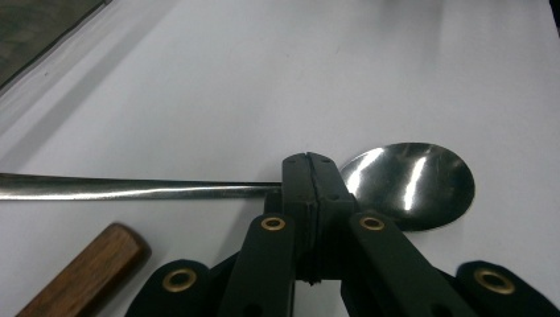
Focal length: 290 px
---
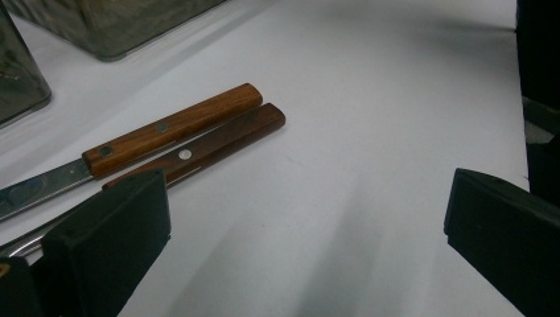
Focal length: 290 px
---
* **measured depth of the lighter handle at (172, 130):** 5.8 inches
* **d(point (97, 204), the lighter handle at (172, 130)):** 3.5 inches
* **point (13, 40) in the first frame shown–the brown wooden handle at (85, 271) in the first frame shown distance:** 4.1 inches
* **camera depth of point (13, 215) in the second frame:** 4.6 inches
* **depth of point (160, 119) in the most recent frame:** 6.4 inches
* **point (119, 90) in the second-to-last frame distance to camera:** 5.1 inches
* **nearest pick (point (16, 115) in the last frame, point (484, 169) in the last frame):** point (16, 115) in the last frame
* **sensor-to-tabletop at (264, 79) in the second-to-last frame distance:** 5.6 inches
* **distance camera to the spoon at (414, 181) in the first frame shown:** 3.9 inches
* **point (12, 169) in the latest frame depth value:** 5.1 inches
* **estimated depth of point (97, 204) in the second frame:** 2.5 inches
